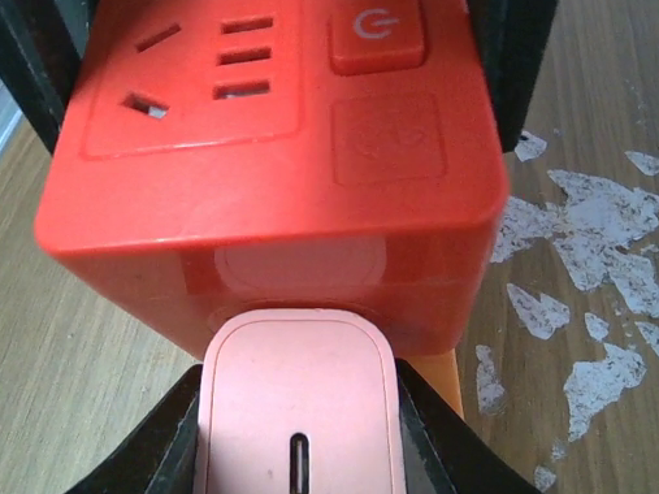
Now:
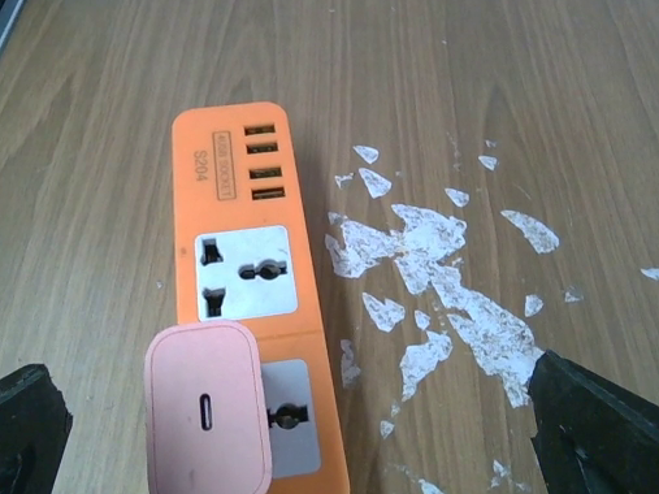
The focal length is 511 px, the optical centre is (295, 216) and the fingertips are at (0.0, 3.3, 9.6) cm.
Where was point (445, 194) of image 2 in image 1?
[626, 158]
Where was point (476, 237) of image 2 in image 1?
out of view
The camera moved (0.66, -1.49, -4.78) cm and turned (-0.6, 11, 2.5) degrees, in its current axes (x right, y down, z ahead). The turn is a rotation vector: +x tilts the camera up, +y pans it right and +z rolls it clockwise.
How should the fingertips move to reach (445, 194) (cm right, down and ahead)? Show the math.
In image 1: (626, 158)
Lens distortion: small
Without the rotation = (626, 158) rotated by (0.6, -11, -2.5) degrees = (499, 147)
Disparity in x = 499 - 445 = 54 px
Pixels from centre = 499 - 295 = 204 px
Depth = (focal length * move right - pixels from centre * move ahead) / disparity = (511 * 0.66 - 204 * (-4.78)) / 54 = (337.26 - (-975.12)) / 54 = 1312.38 / 54 = 24.3 cm
Right of the camera = (x - centre x) * depth / focal length = (445 - 295) * 24.3 / 511 = 7.1 cm
Down from the camera = (y - centre y) * depth / focal length = (194 - 216) * 24.3 / 511 = -1.0 cm
Offset = (right, down, depth) - fingertips = (7.1, -1.0, 24.3) - (0.0, 3.3, 9.6) = (7.1, -4.3, 14.7) cm
Between the fingers? no
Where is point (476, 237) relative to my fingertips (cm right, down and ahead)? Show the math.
In image 1: out of view, so can't triangulate
Depth by eye: about 22.4 cm
Right of the camera = (x - centre x) * depth / focal length = (476 - 295) * 22.4 / 511 = 7.9 cm
Down from the camera = (y - centre y) * depth / focal length = (237 - 216) * 22.4 / 511 = 0.9 cm
Offset = (right, down, depth) - fingertips = (7.9, 0.9, 22.4) - (0.0, 3.3, 9.6) = (7.9, -2.4, 12.8) cm
Between the fingers? no
